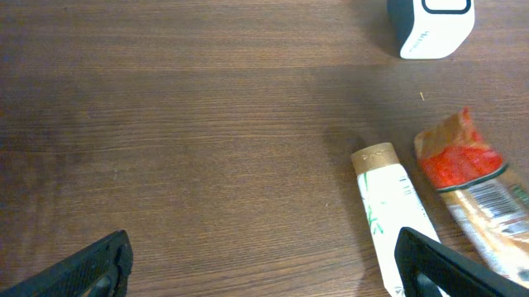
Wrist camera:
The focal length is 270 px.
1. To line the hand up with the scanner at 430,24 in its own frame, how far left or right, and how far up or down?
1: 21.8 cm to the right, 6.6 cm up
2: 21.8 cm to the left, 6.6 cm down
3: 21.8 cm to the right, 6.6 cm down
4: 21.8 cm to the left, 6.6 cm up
1: 21.8 cm to the right, 6.6 cm up
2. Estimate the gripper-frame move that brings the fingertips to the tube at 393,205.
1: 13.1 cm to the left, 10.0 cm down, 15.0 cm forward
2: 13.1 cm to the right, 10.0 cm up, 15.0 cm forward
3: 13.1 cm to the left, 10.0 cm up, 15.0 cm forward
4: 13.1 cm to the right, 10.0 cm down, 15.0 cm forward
4: 13.1 cm to the right, 10.0 cm down, 15.0 cm forward
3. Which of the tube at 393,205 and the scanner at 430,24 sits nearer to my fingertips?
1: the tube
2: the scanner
1: the tube
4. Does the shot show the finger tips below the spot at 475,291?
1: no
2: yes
1: no
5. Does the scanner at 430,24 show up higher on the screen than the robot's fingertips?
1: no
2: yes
2: yes
